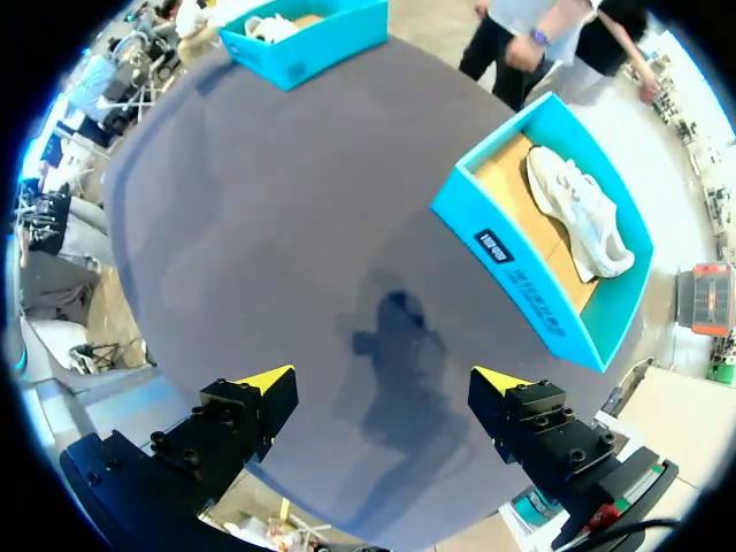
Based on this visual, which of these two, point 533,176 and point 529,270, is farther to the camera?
point 533,176

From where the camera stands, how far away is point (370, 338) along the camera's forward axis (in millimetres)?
364

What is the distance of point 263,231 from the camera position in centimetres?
36.3

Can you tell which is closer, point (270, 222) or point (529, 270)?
point (529, 270)

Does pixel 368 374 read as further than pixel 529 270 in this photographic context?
Yes

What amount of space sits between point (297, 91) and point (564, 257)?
64.2cm

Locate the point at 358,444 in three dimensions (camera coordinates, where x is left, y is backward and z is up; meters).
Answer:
(0.046, -0.360, -0.288)

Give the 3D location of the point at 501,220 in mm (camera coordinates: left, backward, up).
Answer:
(-131, -241, 70)

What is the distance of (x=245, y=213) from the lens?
1.189 ft

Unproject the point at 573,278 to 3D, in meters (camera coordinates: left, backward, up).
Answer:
(-0.374, -0.372, 0.008)

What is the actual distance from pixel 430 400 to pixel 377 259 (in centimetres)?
24.8

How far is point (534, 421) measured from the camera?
0.06m

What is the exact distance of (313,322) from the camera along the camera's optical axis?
0.36 meters

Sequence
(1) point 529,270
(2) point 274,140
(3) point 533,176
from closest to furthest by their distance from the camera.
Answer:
(1) point 529,270, (3) point 533,176, (2) point 274,140

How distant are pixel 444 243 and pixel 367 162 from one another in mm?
186

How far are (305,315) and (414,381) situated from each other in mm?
202

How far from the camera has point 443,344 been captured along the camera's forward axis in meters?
0.37

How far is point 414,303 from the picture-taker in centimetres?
36.7

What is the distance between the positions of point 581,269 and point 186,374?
0.82 meters

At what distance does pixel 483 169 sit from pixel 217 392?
1.488 feet

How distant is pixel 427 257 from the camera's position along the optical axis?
369mm

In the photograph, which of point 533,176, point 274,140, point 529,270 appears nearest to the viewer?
point 529,270

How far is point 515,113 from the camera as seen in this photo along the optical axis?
0.39 metres
